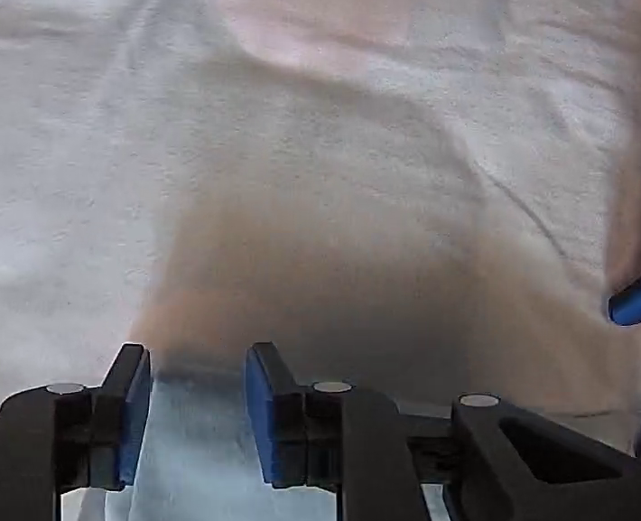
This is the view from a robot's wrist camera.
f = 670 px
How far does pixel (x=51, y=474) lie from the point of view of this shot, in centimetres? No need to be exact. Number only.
7
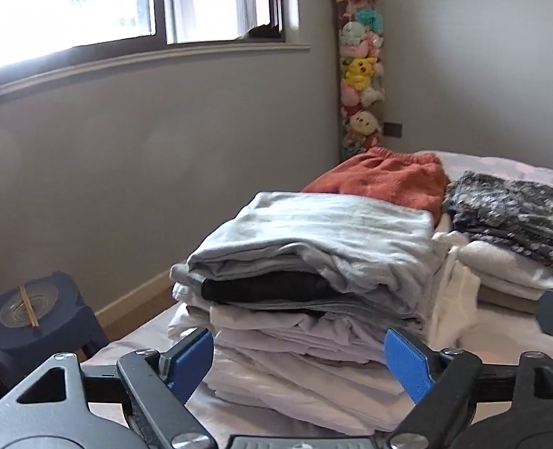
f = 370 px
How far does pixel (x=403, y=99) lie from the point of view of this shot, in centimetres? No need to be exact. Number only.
202
